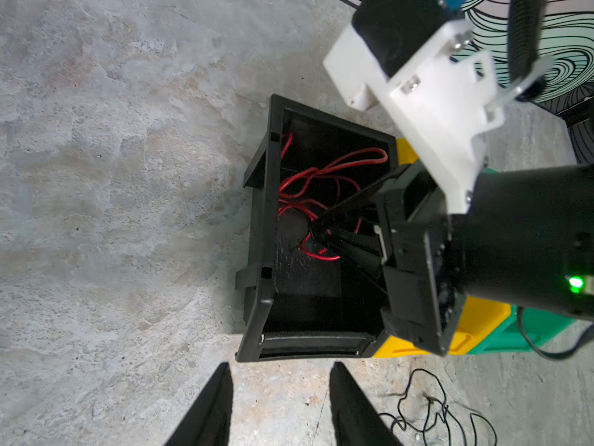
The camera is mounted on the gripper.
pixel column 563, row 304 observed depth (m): 0.092
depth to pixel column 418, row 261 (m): 0.103
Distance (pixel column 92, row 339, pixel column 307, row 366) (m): 0.172
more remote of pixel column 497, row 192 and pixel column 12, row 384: pixel column 12, row 384
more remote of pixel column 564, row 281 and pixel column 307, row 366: pixel column 307, row 366
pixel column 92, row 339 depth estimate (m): 0.165
